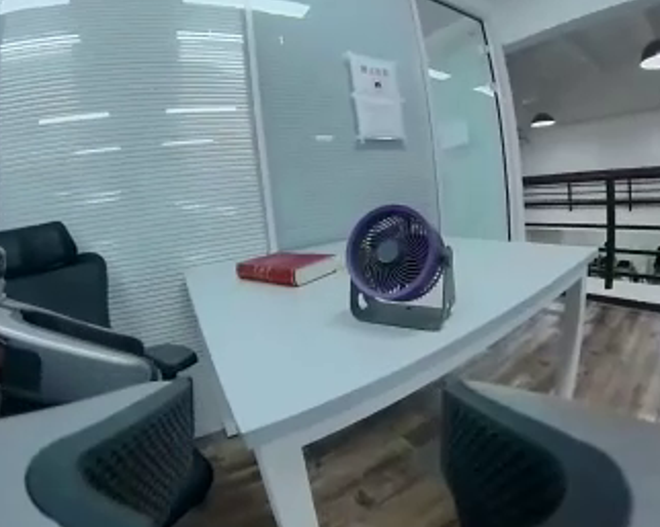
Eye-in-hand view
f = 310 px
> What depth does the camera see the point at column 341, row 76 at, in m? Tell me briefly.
Measured from the camera, the point at column 341, row 76 is 1.43 m away.
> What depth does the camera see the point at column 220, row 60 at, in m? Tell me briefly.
Measured from the camera, the point at column 220, row 60 is 1.12 m away.
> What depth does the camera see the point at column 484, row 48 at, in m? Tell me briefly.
Measured from the camera, the point at column 484, row 48 is 2.16 m away.
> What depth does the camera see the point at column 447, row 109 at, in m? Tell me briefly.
Measured from the camera, the point at column 447, row 109 is 1.93 m away.
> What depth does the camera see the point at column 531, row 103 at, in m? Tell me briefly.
Measured from the camera, the point at column 531, row 103 is 3.26 m away.
